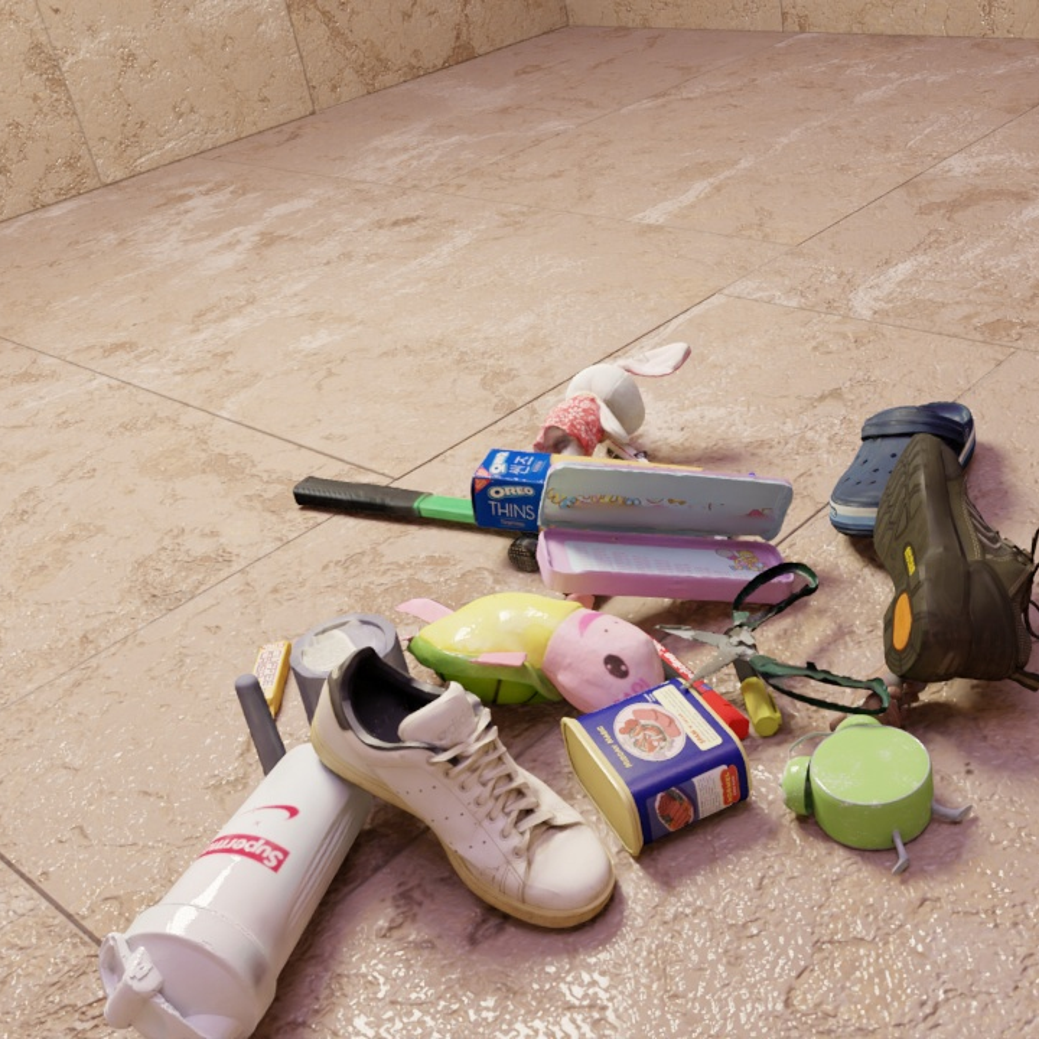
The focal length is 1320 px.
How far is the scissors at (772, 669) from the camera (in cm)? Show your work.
Opposite edges: (777, 564), (873, 715)
Actual size across the view: about 13.5 cm
Size in pixels = sqrt((873 - 777)^2 + (715 - 564)^2) = 179 px
Depth = focal length * actual size / size in pixels = 1320 * 13.5 / 179 = 99.6 cm
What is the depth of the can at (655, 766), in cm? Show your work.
Opposite edges: (587, 793), (725, 721)
Actual size across the view: about 10.8 cm
Size in pixels = sqrt((725 - 587)^2 + (793 - 721)^2) = 156 px
Depth = focal length * actual size / size in pixels = 1320 * 10.8 / 156 = 91.4 cm
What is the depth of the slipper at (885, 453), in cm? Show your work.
Opposite edges: (829, 517), (971, 412)
Actual size across the view: about 16.0 cm
Size in pixels = sqrt((971 - 829)^2 + (517 - 412)^2) = 177 px
Depth = focal length * actual size / size in pixels = 1320 * 16.0 / 177 = 119.3 cm
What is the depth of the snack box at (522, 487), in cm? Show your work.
Opposite edges: (489, 450), (699, 469)
Actual size across the view: about 19.1 cm
Size in pixels = sqrt((699 - 489)^2 + (469 - 450)^2) = 211 px
Depth = focal length * actual size / size in pixels = 1320 * 19.1 / 211 = 119.5 cm
